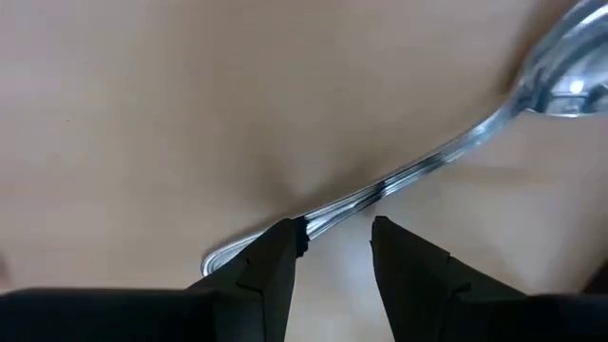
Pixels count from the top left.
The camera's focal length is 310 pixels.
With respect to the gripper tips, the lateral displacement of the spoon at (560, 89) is 6.2 centimeters right.
